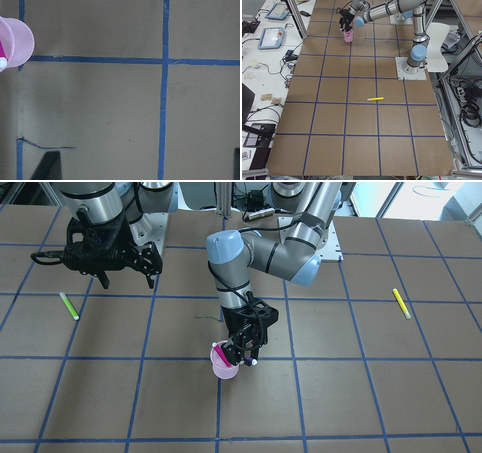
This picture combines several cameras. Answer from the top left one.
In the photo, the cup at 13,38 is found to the left of the gripper.
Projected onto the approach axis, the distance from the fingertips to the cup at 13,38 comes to 23.2 cm.
